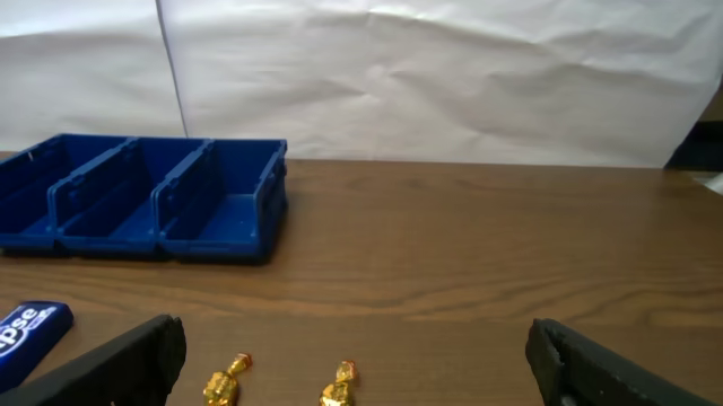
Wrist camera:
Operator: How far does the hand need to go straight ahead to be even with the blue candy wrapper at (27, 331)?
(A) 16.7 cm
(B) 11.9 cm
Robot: B
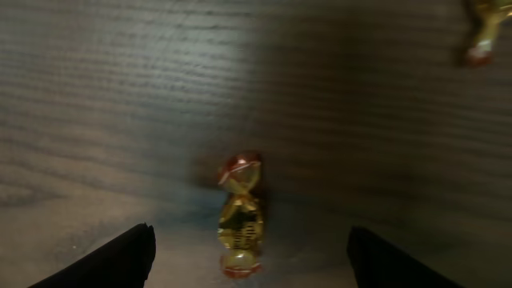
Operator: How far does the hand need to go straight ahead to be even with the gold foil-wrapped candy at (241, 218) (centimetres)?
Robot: 1.2 cm
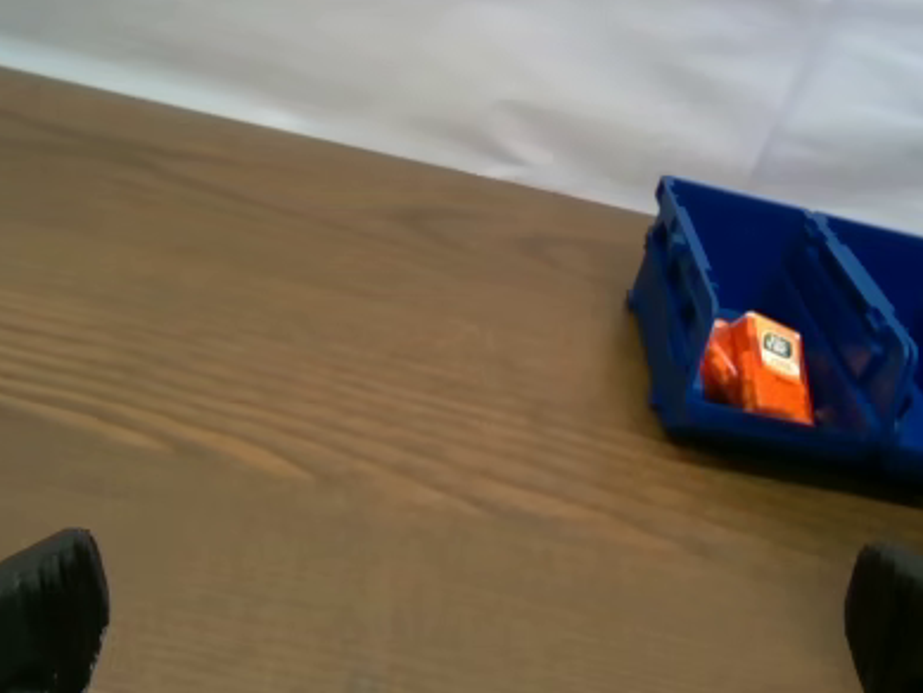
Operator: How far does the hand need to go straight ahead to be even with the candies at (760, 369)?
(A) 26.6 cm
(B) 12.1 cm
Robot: A
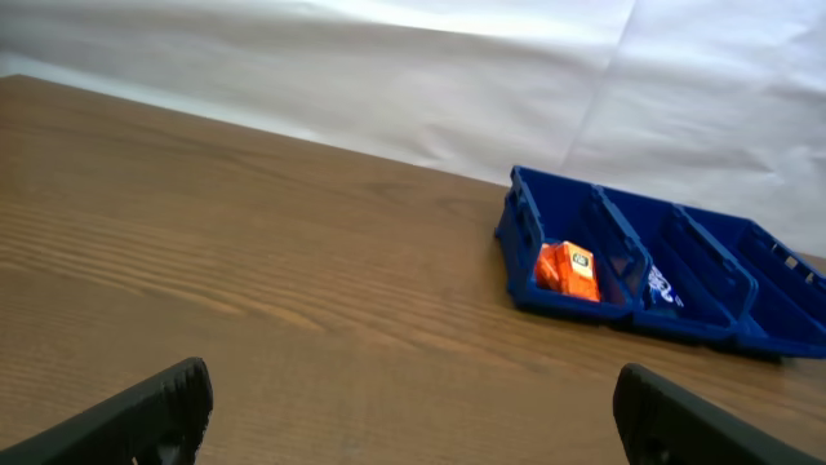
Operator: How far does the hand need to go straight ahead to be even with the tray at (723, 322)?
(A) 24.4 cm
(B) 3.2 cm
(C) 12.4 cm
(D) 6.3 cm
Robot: A
